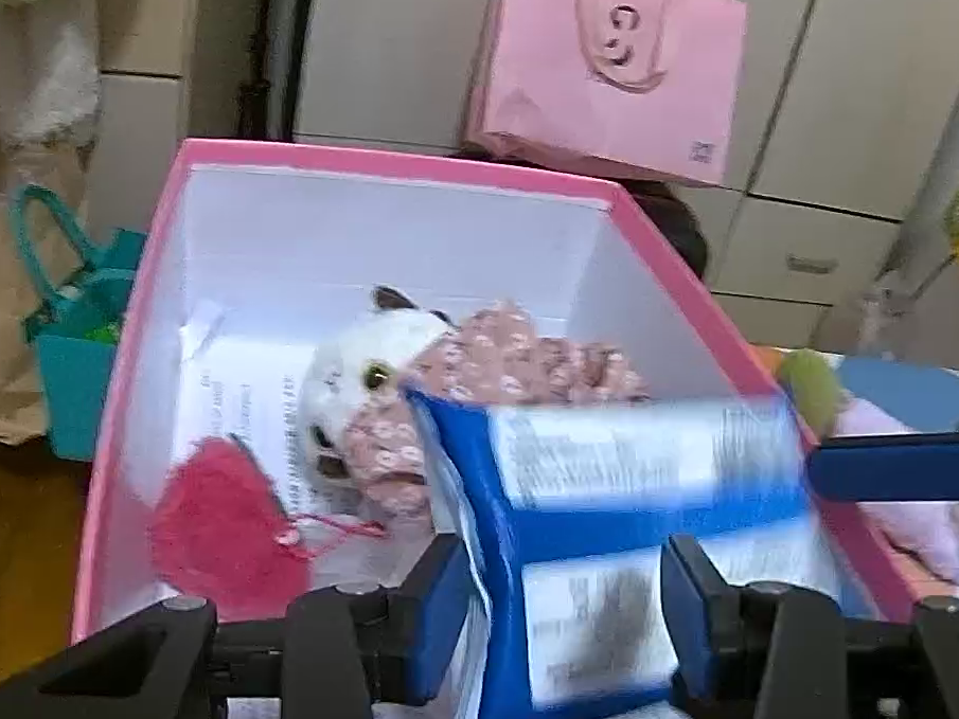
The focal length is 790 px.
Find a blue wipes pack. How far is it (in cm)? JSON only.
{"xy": [564, 505], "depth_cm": 17.4}
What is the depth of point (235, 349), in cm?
36.1
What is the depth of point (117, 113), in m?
1.016
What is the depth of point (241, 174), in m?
0.315
